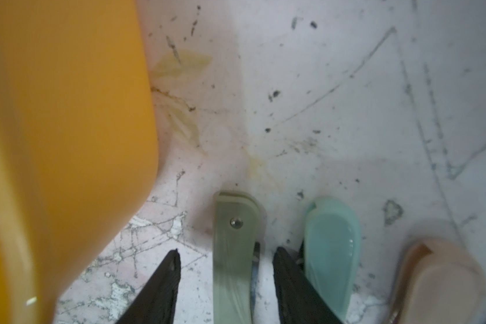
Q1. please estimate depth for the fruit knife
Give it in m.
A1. 0.094 metres

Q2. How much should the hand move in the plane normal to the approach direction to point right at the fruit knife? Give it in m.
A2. right by 0.004 metres, down by 0.000 metres

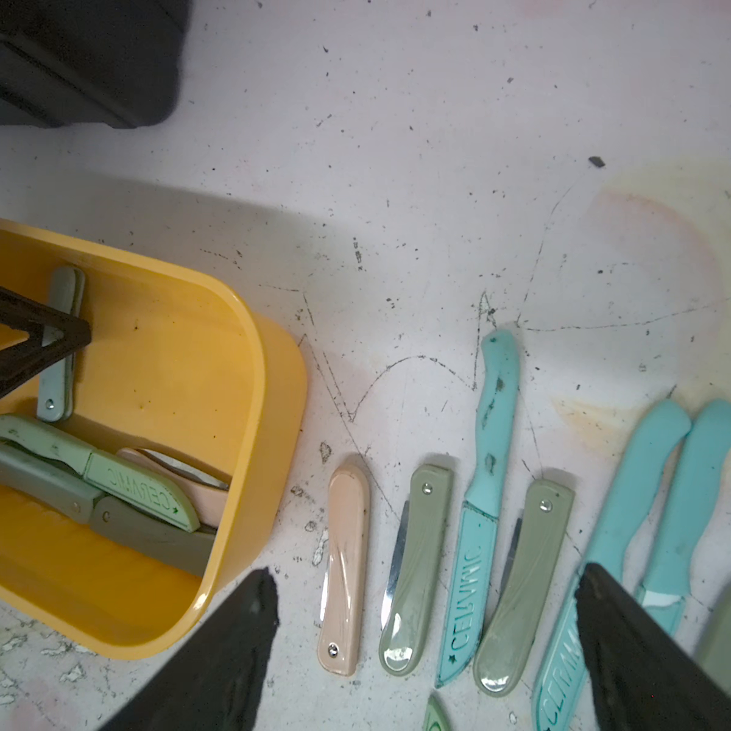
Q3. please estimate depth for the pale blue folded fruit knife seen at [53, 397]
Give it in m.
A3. 0.263 metres

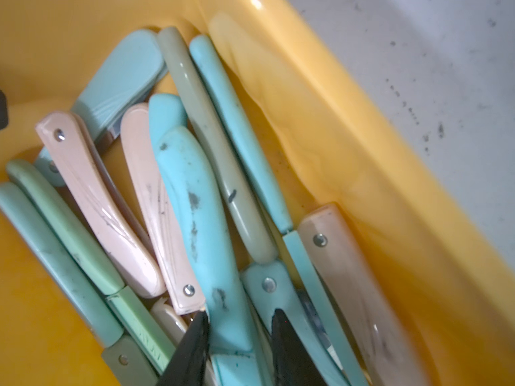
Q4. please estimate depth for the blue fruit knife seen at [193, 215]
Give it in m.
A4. 0.086 metres

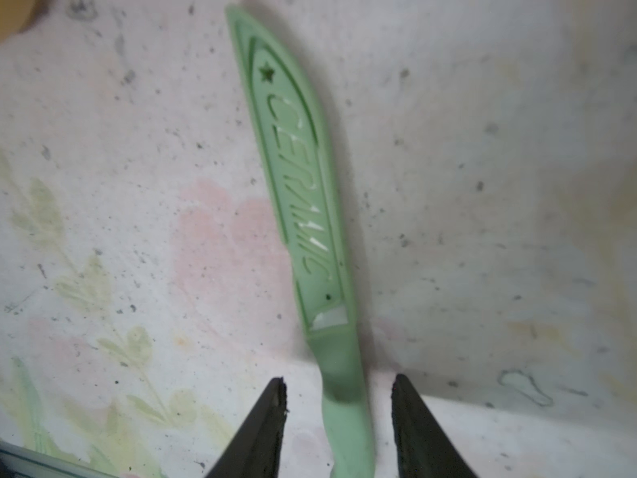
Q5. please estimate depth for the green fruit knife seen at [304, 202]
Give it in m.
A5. 0.075 metres

